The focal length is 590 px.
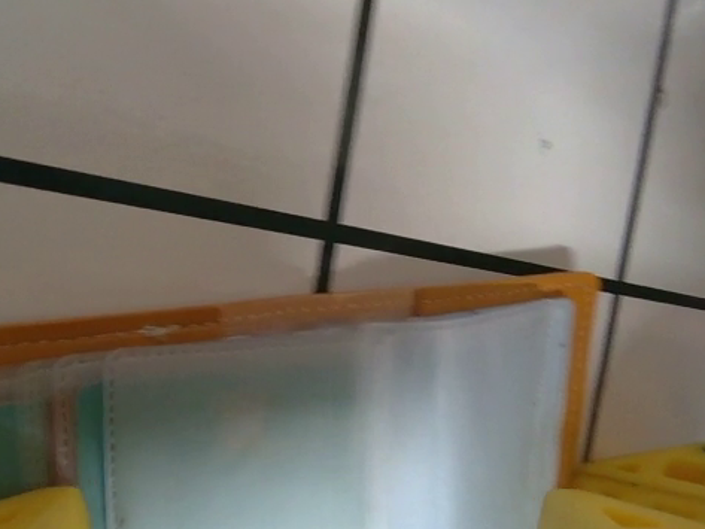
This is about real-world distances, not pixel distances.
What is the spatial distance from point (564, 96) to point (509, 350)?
0.220 feet

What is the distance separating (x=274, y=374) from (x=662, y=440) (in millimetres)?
153

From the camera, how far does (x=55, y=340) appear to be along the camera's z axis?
0.09 meters

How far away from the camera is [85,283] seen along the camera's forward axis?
0.10 m

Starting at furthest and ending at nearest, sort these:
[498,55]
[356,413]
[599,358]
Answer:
[599,358]
[498,55]
[356,413]

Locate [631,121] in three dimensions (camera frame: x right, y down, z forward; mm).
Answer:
(77, -39, 172)

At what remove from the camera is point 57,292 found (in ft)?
0.30

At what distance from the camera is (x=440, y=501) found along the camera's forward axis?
0.429 feet

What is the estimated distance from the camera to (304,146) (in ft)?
0.38

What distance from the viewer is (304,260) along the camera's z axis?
11.8 centimetres

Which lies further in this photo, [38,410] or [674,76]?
[674,76]

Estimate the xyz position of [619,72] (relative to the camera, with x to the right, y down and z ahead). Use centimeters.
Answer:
(7.1, -5.1, 16.7)

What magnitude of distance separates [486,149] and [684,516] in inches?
3.97

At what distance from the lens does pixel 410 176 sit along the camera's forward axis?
13.1 centimetres

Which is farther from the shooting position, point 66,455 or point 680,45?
point 680,45

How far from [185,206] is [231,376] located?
0.102 feet

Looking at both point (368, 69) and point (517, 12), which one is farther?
point (517, 12)

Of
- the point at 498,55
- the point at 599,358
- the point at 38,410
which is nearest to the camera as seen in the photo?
the point at 38,410

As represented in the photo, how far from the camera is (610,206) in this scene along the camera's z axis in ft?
0.56

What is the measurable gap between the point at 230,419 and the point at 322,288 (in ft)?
0.11

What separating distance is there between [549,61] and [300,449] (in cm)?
11.1

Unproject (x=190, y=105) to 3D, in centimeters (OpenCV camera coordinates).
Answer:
(-2.8, -2.8, 10.3)

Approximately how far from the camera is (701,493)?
0.15 meters
